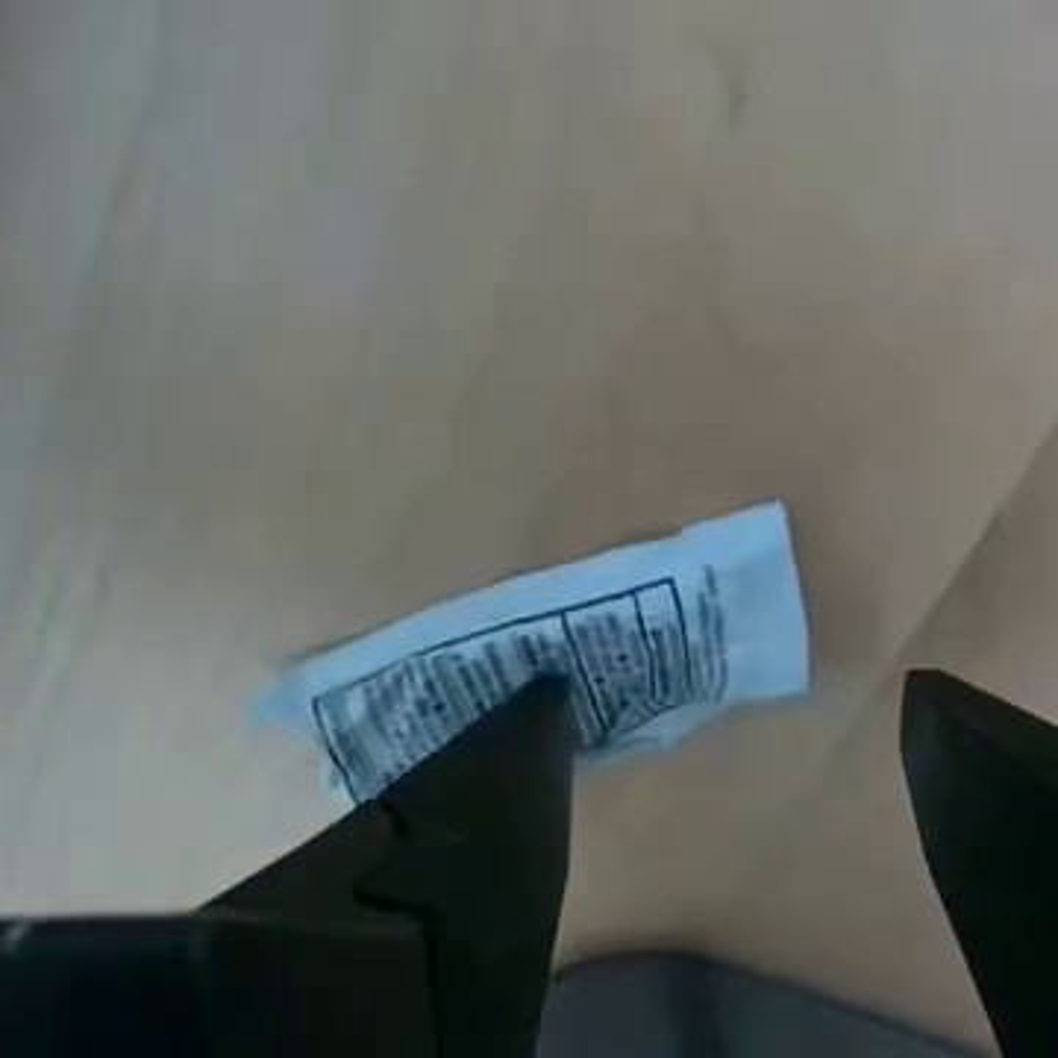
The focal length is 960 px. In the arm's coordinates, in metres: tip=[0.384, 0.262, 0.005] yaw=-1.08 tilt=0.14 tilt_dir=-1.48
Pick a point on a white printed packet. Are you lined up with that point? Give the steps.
White printed packet: at (665, 618)
Where the gripper would land: (730, 704)
Error right in the picture ≈ -0.008 m
Error up in the picture ≈ 0.013 m
Picture right, in the arm's axes = (cos(yaw), sin(yaw)) = (cos(-1.08), sin(-1.08)) = (0.471, -0.882)
Picture up, in the arm's axes = (-sin(yaw), cos(yaw)) = (0.882, 0.471)
Move = error right * picture right + error up * picture up = -0.008 * (0.471, -0.882) + 0.013 * (0.882, 0.471) = (0.008, 0.013) m
New position = tip + move = (0.384, 0.262) + (0.008, 0.013) = (0.392, 0.275) m
Distance to move = sqrt(0.008^2 + 0.013^2) = 0.015 m
Lined up (within 0.02 m)? 0.015 < 0.02, so yes
